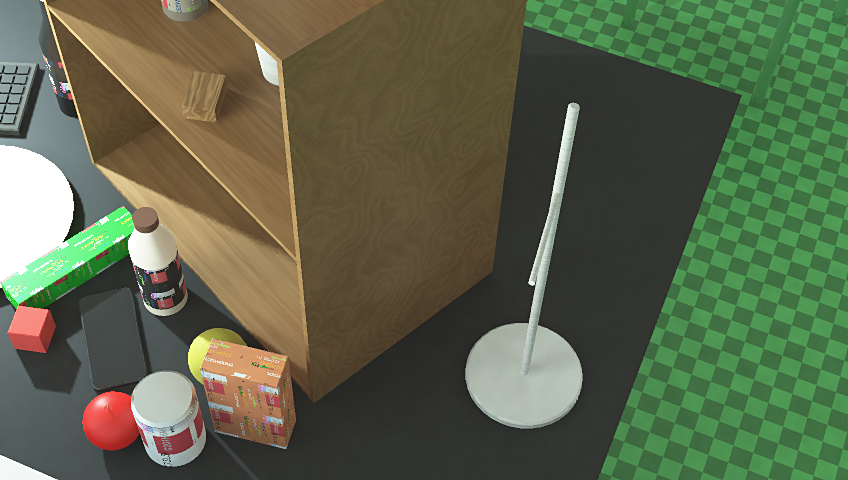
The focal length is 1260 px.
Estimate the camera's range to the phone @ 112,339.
1.60 metres.

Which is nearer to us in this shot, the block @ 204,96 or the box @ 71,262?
The block.

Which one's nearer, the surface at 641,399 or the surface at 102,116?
The surface at 102,116.

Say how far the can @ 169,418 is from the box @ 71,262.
0.32 metres.

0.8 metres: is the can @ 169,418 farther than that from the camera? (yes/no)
Yes.

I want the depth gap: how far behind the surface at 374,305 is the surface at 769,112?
1.48 metres.

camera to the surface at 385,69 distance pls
1.18 metres.

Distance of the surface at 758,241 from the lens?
2.76 metres.

